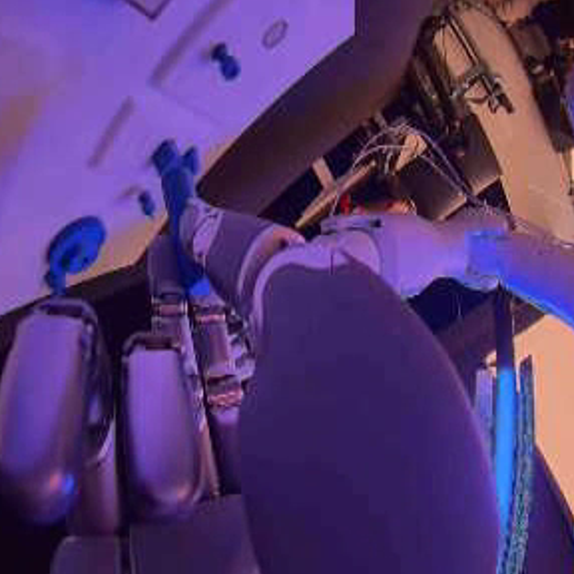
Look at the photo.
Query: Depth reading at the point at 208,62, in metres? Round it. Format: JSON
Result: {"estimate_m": 0.17}
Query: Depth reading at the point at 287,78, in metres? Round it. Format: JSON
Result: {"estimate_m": 0.26}
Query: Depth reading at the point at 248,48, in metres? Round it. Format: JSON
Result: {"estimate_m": 0.18}
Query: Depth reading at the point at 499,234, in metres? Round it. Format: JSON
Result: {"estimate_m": 0.42}
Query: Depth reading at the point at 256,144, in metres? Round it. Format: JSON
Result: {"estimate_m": 0.37}
